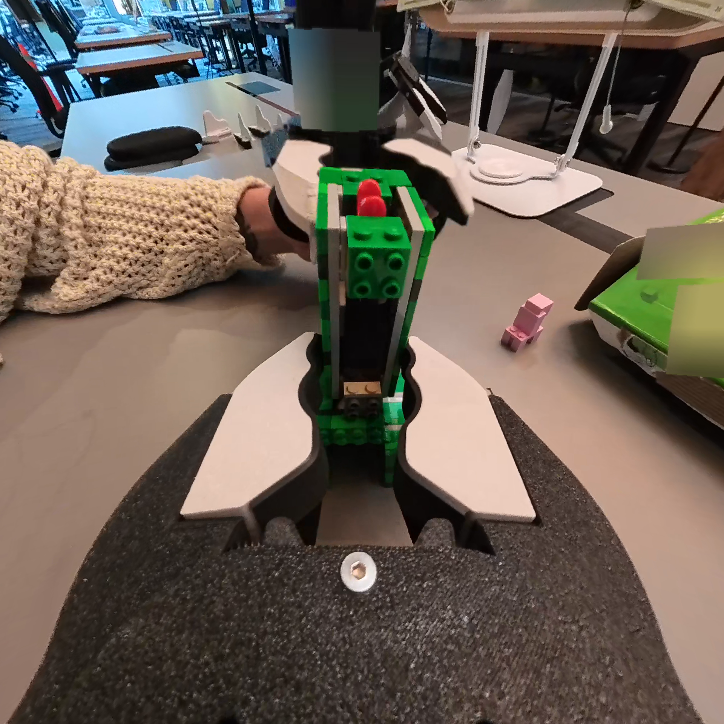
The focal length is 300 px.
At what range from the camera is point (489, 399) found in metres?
0.091

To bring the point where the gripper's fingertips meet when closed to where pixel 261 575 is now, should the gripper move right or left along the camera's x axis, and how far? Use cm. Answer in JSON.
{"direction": "left", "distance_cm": 1.7}

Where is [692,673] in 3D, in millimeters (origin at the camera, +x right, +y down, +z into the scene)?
(137, 129, 126)

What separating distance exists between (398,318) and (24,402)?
311mm

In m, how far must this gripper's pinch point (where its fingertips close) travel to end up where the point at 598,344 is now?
0.208

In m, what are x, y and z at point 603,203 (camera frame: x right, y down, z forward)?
(0.300, -0.196, 0.377)

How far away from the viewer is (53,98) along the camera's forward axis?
224.4 centimetres

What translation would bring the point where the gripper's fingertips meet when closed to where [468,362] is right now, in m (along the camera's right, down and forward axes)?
(0.082, 0.010, 0.092)

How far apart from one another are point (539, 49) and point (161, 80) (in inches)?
122.24

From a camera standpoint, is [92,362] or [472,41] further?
[472,41]

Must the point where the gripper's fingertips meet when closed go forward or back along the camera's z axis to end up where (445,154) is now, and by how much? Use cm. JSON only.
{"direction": "forward", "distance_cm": 2.6}

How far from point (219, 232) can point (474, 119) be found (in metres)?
0.420

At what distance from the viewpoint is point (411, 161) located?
0.164m

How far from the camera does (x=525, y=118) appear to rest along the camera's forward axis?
285.8 cm

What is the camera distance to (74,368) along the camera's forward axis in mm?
257

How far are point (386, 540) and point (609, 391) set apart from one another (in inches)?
7.18

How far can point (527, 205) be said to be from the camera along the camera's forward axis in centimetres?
38.0

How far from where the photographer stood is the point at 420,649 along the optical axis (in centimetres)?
4.2

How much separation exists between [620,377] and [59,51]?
17.326 feet

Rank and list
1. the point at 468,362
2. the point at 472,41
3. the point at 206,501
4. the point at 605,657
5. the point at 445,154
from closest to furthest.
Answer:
1. the point at 605,657
2. the point at 206,501
3. the point at 445,154
4. the point at 468,362
5. the point at 472,41

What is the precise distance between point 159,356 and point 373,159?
0.230m

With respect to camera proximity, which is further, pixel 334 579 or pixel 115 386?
pixel 115 386

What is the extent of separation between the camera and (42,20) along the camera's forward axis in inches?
111.95

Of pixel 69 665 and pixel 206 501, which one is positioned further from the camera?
pixel 206 501

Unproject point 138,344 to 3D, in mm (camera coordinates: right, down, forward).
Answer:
(-200, -16, 271)

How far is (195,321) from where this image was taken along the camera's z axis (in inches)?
11.28

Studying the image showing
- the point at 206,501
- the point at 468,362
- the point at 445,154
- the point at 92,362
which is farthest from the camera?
the point at 92,362
